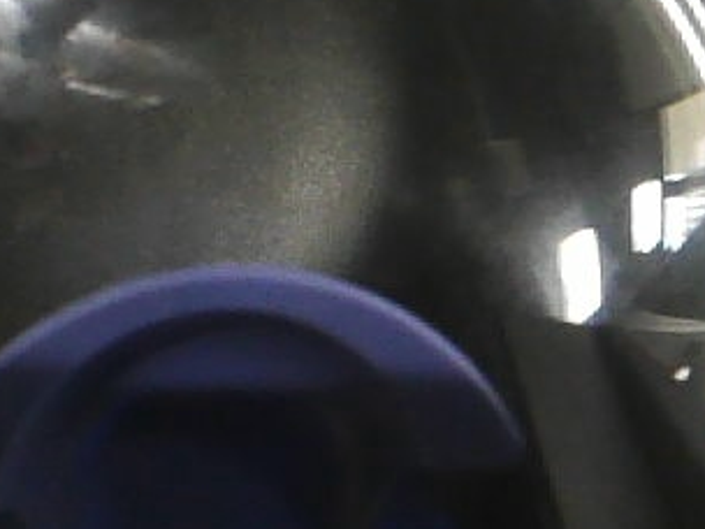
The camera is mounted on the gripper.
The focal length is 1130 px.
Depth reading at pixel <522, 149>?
~8.0 inches.
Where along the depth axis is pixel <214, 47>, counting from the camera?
~8.5 inches.
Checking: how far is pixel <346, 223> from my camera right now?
~8.8 inches.
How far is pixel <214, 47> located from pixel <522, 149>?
~2.4 inches.
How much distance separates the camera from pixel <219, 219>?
~8.7 inches.
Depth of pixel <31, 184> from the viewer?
~8.0 inches.
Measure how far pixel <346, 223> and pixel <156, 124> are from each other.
~1.7 inches.
